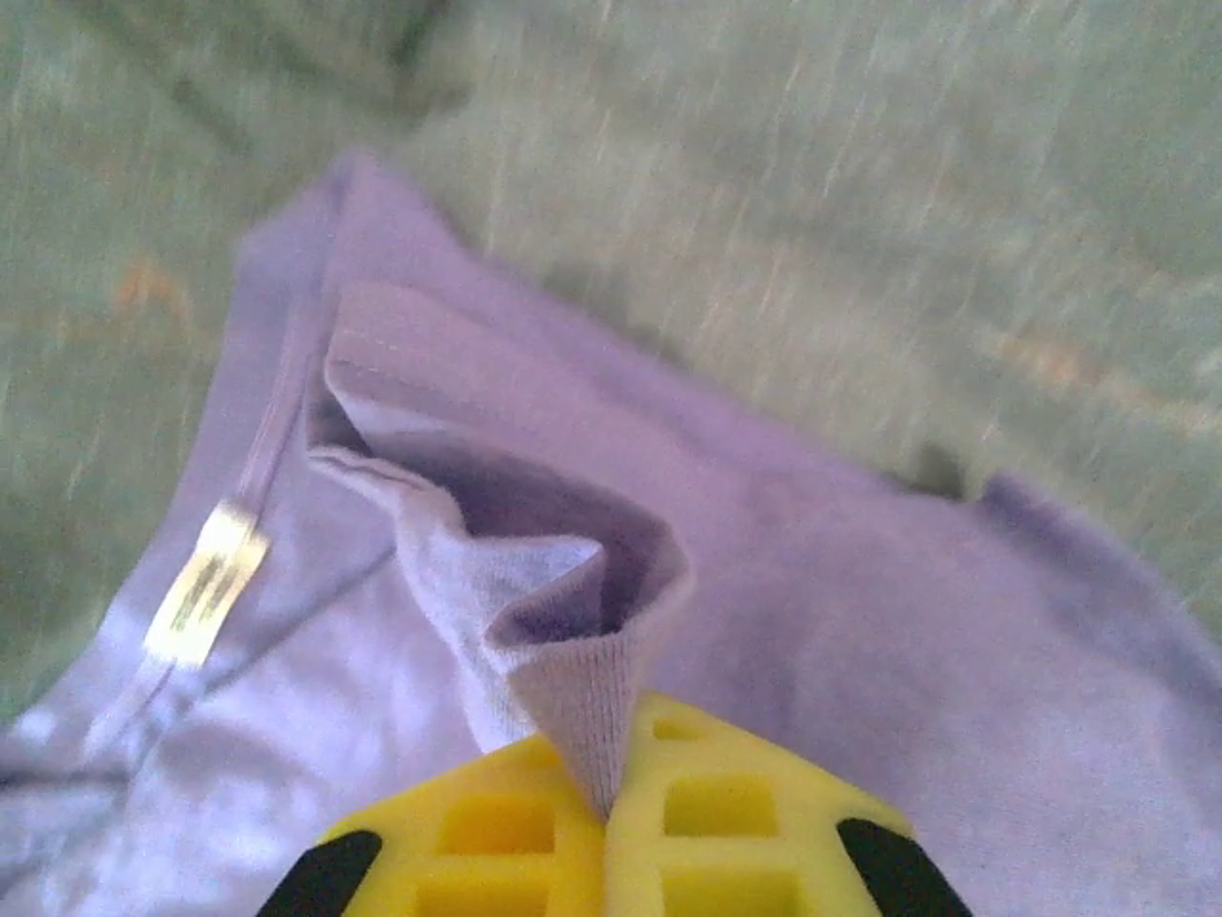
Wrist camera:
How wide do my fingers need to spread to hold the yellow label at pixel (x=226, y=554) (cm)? Roughly 1.7 cm.
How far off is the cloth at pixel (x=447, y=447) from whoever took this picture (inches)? Roughly 7.3 in.
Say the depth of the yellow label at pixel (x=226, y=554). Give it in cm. Roughly 20.2 cm from the viewpoint.
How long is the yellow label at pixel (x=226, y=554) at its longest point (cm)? About 4.7 cm, I think.
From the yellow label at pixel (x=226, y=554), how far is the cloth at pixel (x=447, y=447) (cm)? Close to 7.2 cm.
